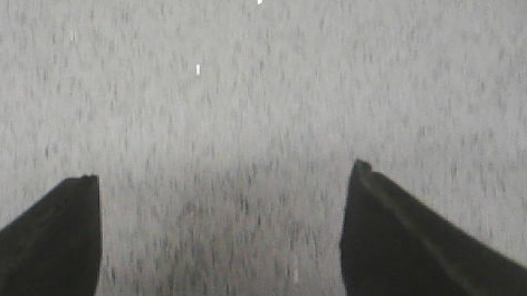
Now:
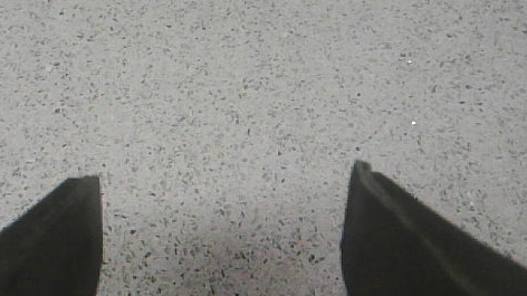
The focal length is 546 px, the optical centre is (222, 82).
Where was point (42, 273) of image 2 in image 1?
on the gripper
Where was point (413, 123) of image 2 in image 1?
hidden
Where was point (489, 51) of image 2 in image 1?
[513, 127]
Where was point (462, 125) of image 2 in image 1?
[485, 215]
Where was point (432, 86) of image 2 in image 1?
[453, 169]
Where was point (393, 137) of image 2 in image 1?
hidden
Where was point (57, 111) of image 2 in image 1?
hidden
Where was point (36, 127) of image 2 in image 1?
hidden
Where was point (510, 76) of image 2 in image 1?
out of view
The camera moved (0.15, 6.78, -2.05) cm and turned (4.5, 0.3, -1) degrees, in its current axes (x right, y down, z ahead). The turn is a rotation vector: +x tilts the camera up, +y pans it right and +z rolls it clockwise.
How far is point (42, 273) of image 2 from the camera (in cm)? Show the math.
Same point in image 1: it moves with the camera, so can't triangulate
Depth by eye: about 8.7 cm
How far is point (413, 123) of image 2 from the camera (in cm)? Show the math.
Same point in image 1: hidden, so can't triangulate
Depth by eye: about 29.3 cm
